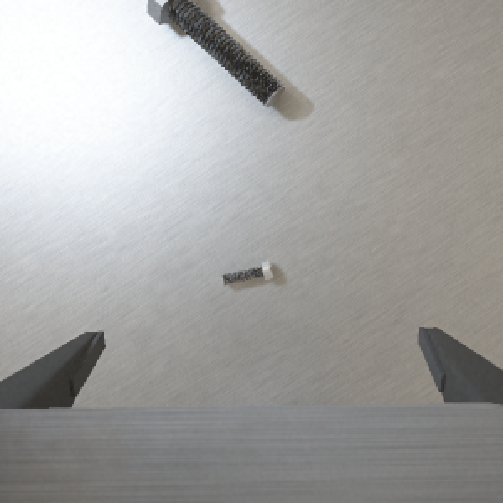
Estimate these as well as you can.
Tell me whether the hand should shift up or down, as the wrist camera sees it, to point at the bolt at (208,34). up
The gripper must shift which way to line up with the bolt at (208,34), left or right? left
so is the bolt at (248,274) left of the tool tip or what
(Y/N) Y
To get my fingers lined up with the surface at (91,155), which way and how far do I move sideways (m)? left by 0.131
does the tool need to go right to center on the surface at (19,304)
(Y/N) N
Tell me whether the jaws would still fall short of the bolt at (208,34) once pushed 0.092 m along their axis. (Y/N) Y
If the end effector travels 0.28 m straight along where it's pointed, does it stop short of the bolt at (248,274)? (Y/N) N
